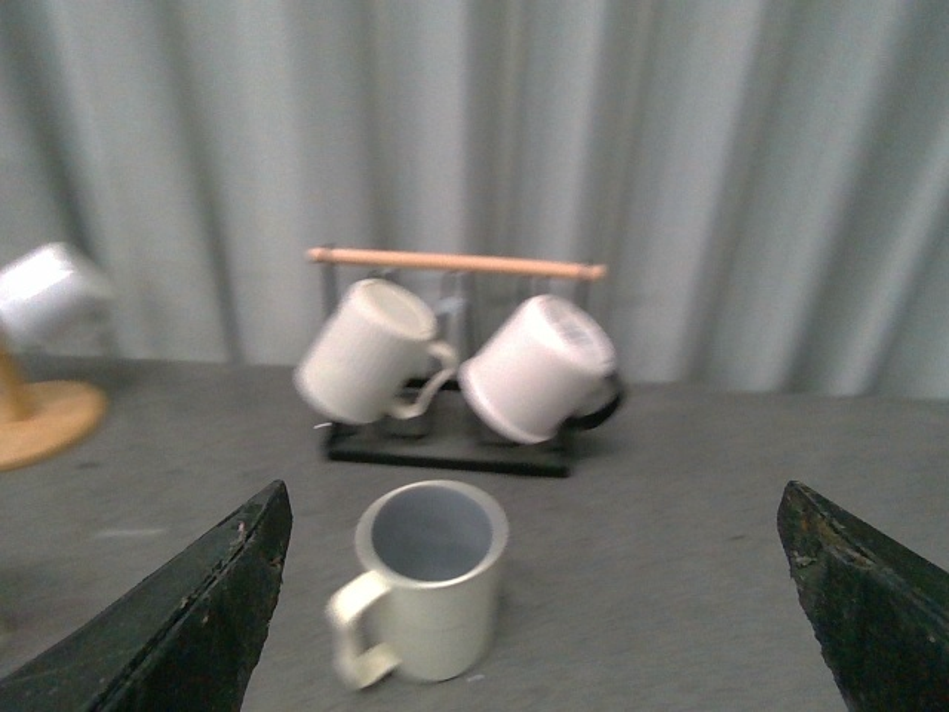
Q1. Where does the smooth white mug seen at [549, 359] sit laterally compared with the fingertips?
A1. 4.6cm right.

Q2. Where does the small smooth white cup seen at [433, 537] sit laterally compared with the fingertips?
A2. 3.7cm left.

Q3. Where does the wooden bar seen at [371, 258] sit laterally compared with the fingertips?
A3. 10.0cm left.

Q4. Estimate the distance between the camera and the wooden bar seen at [371, 258].
A4. 51.2cm.

Q5. What's the along-axis gap between the gripper tips and the small smooth white cup seen at [433, 537]?
A5. 21.3cm.

Q6. In this camera frame, is the small smooth white cup seen at [433, 537] above or below where the gripper is pointing, i.e. should it move up or down?
A6. Down.

